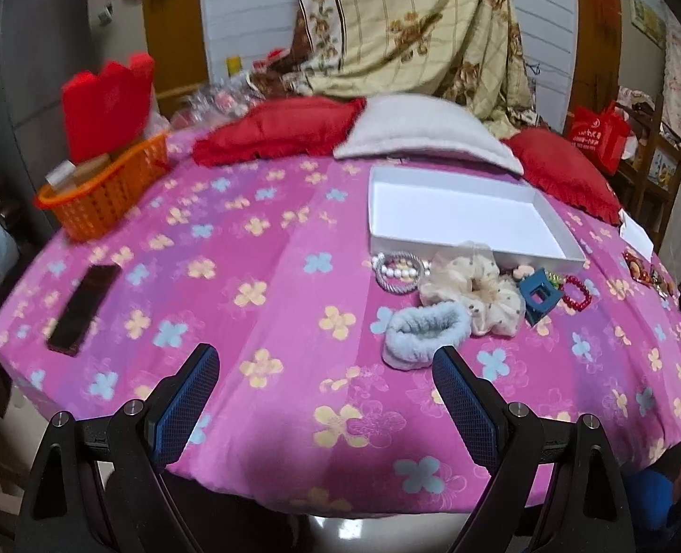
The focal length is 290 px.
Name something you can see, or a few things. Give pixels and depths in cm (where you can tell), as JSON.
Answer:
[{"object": "fuzzy band", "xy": [424, 333]}, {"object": "basket", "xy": [104, 192], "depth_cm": 35.7}, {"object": "scrunchie", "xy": [476, 286], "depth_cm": 29.5}, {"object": "table", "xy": [283, 305], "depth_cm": 30.4}, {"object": "phone", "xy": [85, 308], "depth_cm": 27.7}, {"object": "tray", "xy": [471, 211], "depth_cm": 43.9}]

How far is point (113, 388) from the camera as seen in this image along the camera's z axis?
8.49 inches

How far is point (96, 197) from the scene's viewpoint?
0.345m

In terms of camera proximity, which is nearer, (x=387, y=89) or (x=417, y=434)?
(x=417, y=434)

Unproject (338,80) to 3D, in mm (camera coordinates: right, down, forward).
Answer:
(1, -690, 856)

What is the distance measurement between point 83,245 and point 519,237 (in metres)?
0.763

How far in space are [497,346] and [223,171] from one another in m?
0.578

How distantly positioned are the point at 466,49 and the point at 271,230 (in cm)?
104.5

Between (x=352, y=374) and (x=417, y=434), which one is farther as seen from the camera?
(x=352, y=374)

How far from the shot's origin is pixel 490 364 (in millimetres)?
251

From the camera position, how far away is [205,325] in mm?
281

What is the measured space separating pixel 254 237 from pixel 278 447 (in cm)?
27.7

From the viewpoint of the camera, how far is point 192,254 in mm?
362

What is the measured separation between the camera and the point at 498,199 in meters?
0.476

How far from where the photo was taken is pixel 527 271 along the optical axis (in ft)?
1.050

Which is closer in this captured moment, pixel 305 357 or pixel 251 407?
pixel 251 407

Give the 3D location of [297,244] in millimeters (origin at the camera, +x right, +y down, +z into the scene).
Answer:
(-56, -41, 375)

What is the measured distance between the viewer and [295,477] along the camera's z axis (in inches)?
7.17
